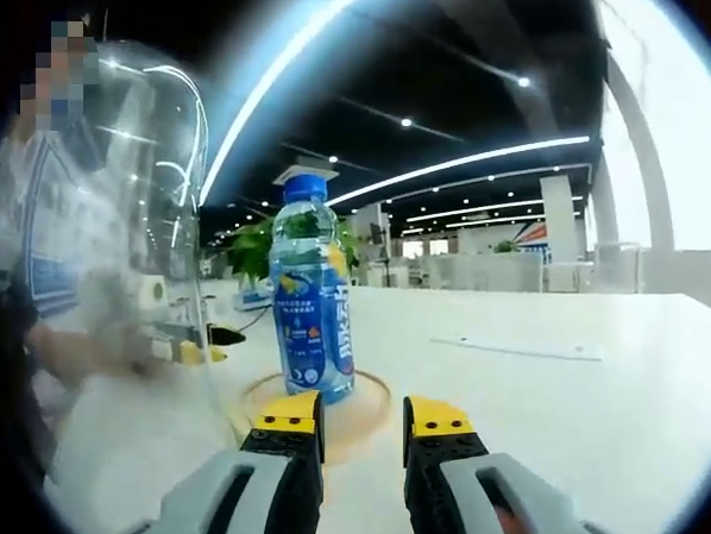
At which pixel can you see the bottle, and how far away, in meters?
[313, 295], 0.198 meters

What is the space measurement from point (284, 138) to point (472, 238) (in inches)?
156.22

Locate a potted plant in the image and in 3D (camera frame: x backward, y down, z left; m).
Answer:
[250,253], at (-0.608, -0.035, 0.271)

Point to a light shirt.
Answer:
[27,231]

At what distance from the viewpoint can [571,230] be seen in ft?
10.050

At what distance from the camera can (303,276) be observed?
0.197 m

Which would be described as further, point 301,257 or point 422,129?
point 422,129

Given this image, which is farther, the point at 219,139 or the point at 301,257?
the point at 219,139

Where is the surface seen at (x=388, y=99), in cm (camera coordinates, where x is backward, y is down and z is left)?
(-234.6, -188.6, -35.3)

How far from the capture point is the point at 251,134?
2773mm

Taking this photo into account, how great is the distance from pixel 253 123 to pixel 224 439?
129.37 inches

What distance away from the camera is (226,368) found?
315 millimetres

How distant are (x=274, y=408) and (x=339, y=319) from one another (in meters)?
0.129

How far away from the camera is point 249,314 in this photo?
0.737m

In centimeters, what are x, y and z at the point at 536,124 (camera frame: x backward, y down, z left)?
(-224.0, -189.6, -235.0)

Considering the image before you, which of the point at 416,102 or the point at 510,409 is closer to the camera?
the point at 510,409

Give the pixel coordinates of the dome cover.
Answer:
(130, 242)

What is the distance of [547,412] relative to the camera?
0.472 feet

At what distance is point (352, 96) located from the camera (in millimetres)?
2312

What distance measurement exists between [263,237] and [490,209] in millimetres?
5202

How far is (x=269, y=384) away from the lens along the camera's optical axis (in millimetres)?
270
